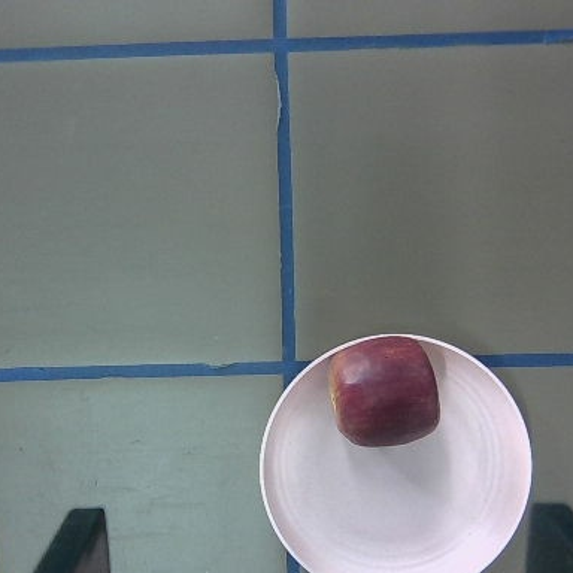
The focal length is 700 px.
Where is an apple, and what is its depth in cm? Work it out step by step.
Location: (384, 394)
Edge pixels: (373, 339), (394, 445)
Size in the image = sqrt((394 - 373)**2 + (445 - 339)**2) = 108 px
True size ~ 7.2 cm
Depth = focal length * true size / size in the image = 700 * 7.2 / 108 = 46.7 cm
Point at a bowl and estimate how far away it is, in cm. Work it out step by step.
Location: (397, 523)
Edge pixels: (260, 467), (530, 467)
Size in the image = 530 - 260 = 270 px
True size ~ 19.7 cm
Depth = focal length * true size / size in the image = 700 * 19.7 / 270 = 51.1 cm
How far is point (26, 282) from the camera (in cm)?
52.8
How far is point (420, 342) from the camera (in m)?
0.503
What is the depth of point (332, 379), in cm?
47.8
